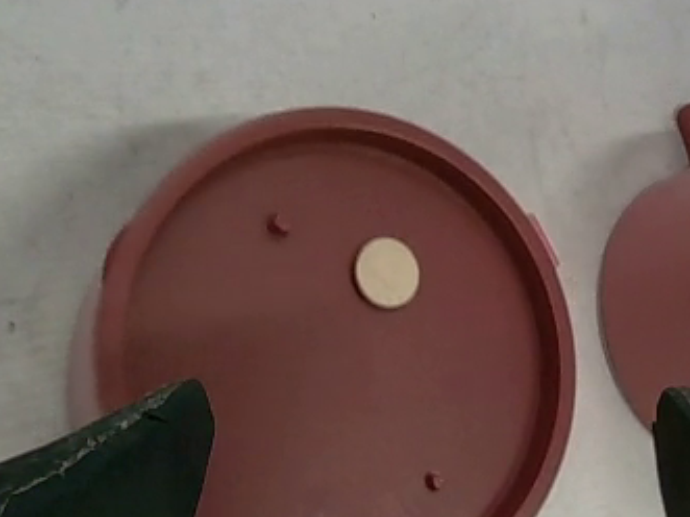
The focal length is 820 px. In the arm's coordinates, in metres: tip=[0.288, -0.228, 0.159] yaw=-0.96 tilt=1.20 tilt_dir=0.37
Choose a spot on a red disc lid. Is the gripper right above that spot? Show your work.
Red disc lid: at (332, 267)
Going straight down, the gripper lands at: (271, 440)
Offset right in the image ≈ 0.015 m
Offset up in the image ≈ 0.051 m
Image right, in the arm's axes = (cos(yaw), sin(yaw)) = (cos(-0.96), sin(-0.96)) = (0.574, -0.819)
Image up, in the arm's axes = (-sin(yaw), cos(yaw)) = (0.819, 0.574)
Move = offset right × image right + offset up × image up = 0.015 × (0.574, -0.819) + 0.051 × (0.819, 0.574) = (0.050, 0.017) m
Goal = tip + move = (0.288, -0.228) + (0.050, 0.017) = (0.338, -0.211) m
Distance to move = √(0.050² + 0.017²) = 0.053 m
Lined up (within 0.02 m)? 0.053 ≥ 0.02, so no
